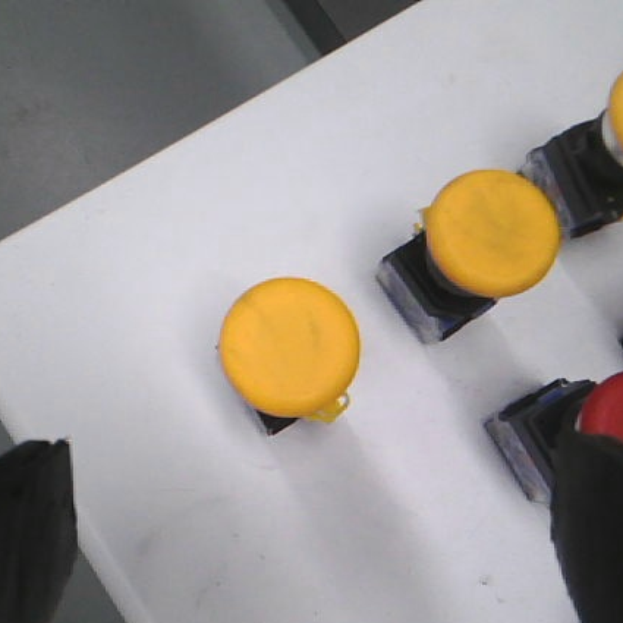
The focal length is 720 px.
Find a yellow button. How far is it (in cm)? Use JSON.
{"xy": [493, 227], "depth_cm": 20.3}
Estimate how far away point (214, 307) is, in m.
0.265
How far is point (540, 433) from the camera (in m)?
0.230
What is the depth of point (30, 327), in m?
0.257
